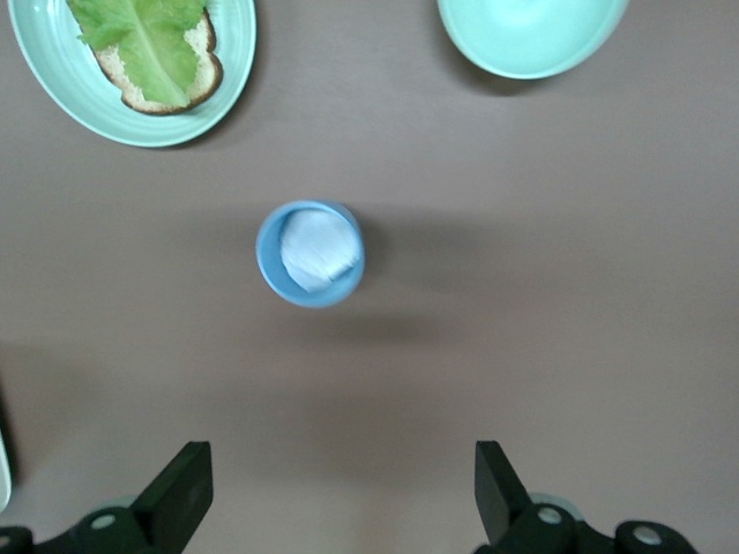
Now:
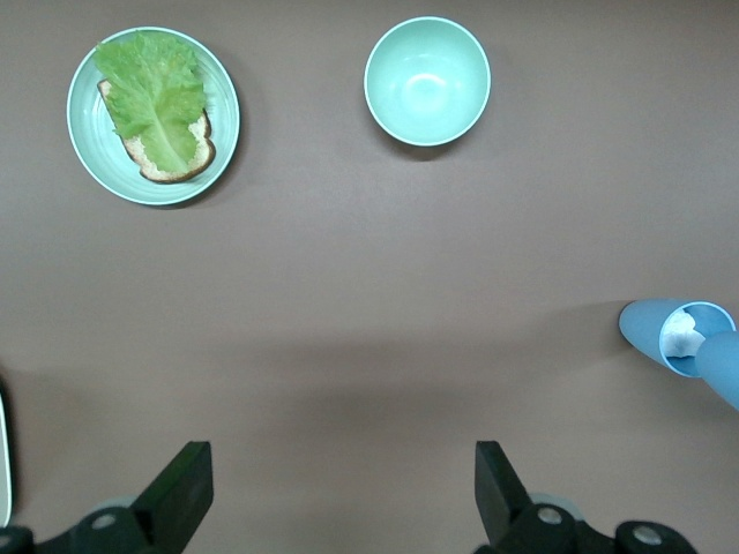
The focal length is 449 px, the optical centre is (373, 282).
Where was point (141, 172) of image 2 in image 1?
[123, 99]
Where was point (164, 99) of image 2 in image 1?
out of view
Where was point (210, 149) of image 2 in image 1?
[216, 69]
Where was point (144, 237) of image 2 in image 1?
[135, 186]
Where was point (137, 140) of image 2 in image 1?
[114, 52]
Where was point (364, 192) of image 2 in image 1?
[422, 136]
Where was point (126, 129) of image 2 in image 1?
[97, 36]
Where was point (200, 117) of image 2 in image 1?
[200, 20]
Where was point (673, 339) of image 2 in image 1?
out of view
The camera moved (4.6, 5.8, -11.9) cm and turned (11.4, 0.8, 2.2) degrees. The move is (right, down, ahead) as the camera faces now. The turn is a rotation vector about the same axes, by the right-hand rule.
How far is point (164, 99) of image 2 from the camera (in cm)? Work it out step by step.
Match in image 1: out of view, so can't triangulate
Depth ~ 50.4 cm
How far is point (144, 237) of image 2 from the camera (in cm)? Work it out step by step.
Match in image 1: (135, 186)
Lens distortion: small
With the camera's turn undone = (135, 186) rotated by (-11.4, -0.8, -2.2) degrees = (130, 286)
Parallax in y = 286 - 237 = 49 px
Pixels from centre = 286 - 282 = 4 px
Depth = (focal length * move down - pixels from centre * move ahead) / parallax = (449 * 5.8 - 4 * (-11.9)) / 49 = (2604.2 - (-47.6)) / 49 = 2651.8 / 49 = 54.1 cm
